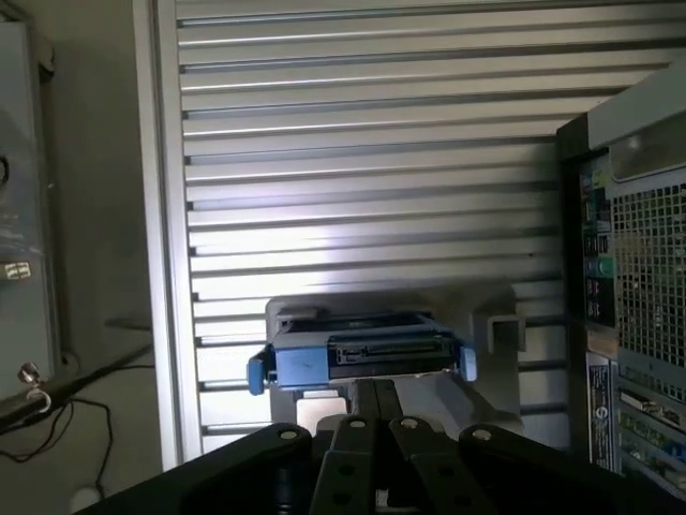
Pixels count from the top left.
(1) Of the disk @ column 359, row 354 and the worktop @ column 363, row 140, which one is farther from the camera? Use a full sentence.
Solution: Out of the worktop @ column 363, row 140 and the disk @ column 359, row 354, the one further from the camera is the worktop.
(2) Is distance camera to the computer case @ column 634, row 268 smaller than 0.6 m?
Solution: Yes
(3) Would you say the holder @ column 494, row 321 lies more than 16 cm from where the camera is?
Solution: Yes
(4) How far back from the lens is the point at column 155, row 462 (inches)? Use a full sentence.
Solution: Looking through the camera, the point at column 155, row 462 is about 47.7 in away.
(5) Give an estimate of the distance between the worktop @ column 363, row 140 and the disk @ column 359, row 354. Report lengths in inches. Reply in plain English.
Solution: Straight-line distance, the worktop @ column 363, row 140 to the disk @ column 359, row 354: 8.5 in.
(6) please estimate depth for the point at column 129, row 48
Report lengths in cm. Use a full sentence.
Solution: The depth of the point at column 129, row 48 is 119.3 cm.
